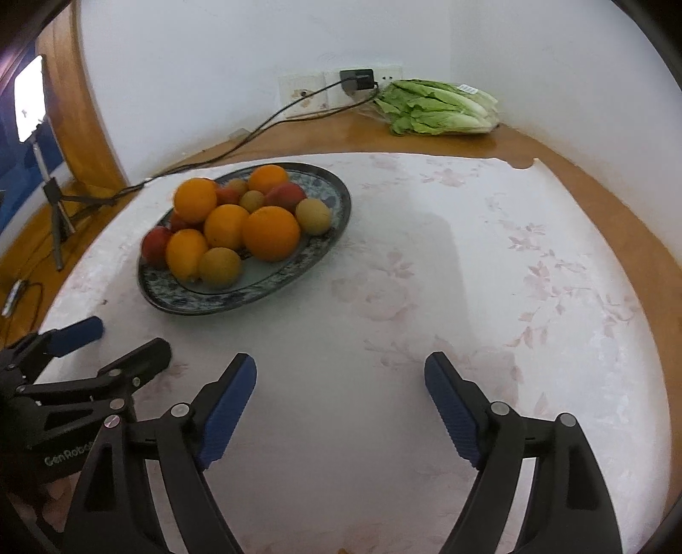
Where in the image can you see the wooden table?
[591,193]

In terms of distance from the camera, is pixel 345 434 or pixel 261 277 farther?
pixel 261 277

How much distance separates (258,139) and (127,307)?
34.1 cm

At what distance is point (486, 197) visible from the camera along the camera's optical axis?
0.204 metres

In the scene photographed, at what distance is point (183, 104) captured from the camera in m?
0.316

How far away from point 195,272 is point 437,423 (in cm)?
16.4

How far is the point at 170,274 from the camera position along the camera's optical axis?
0.168 metres

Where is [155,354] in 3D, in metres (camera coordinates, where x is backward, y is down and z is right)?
(-0.115, 0.038, -0.102)

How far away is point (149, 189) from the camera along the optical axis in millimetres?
311

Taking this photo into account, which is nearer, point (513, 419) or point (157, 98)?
point (513, 419)

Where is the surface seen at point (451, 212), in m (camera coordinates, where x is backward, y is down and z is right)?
(-0.192, -0.059, 0.089)

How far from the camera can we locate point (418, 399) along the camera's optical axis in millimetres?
111

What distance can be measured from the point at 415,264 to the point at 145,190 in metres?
0.414

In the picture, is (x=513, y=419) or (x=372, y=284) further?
(x=372, y=284)

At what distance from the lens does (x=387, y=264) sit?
0.539 ft

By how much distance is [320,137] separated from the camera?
33.9 cm

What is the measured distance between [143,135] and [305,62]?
12.83 inches

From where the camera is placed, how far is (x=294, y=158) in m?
0.294
